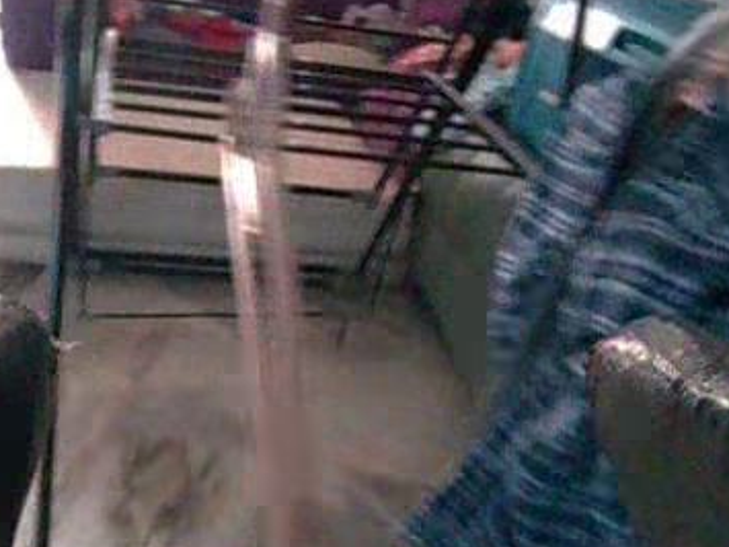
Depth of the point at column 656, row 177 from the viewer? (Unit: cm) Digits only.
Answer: 36.4
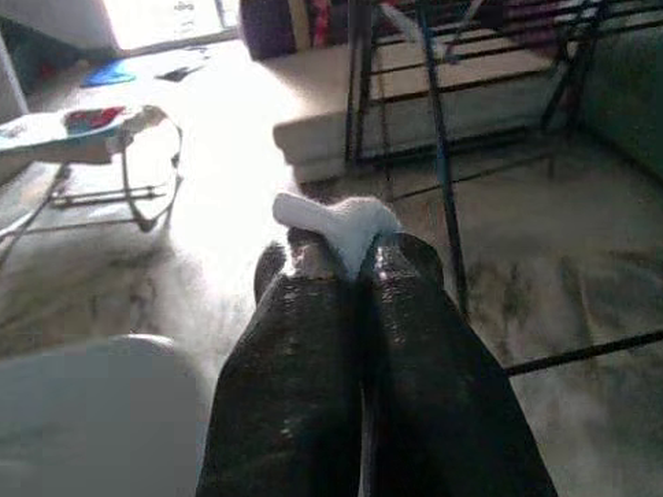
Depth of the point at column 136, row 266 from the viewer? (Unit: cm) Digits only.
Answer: 124.5
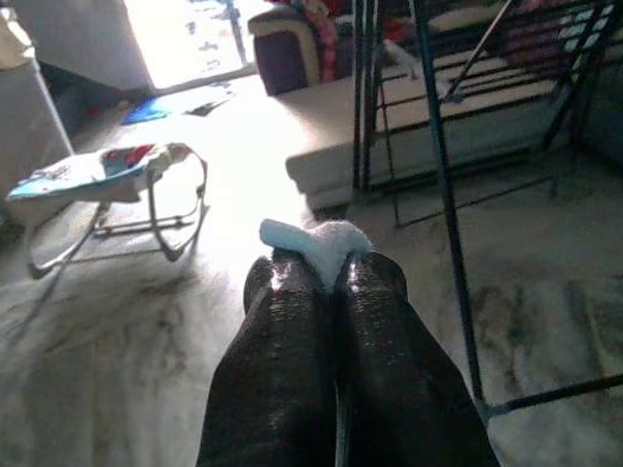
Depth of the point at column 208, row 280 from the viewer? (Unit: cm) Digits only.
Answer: 119.8
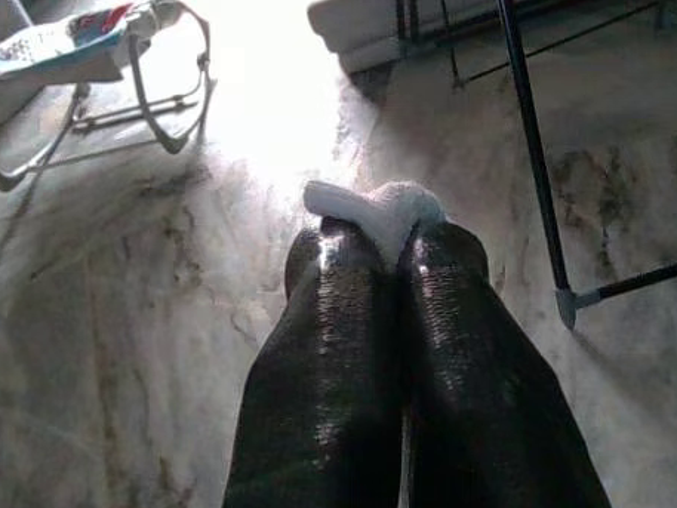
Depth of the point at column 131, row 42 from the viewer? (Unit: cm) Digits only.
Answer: 116.4
